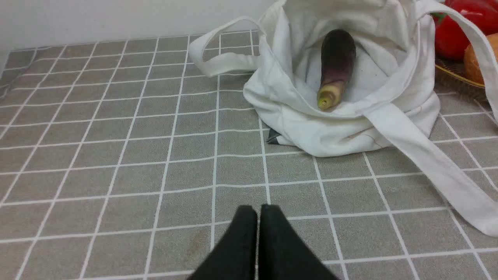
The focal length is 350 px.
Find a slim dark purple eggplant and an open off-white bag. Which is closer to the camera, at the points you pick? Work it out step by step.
Slim dark purple eggplant: at (336, 66), depth ≈ 37.9 cm
Open off-white bag: at (342, 132), depth ≈ 31.1 cm
Compare the depths: 31.1 < 37.9
Answer: open off-white bag
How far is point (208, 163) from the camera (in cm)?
32.8
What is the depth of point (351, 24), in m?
0.42
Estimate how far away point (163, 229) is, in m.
0.28
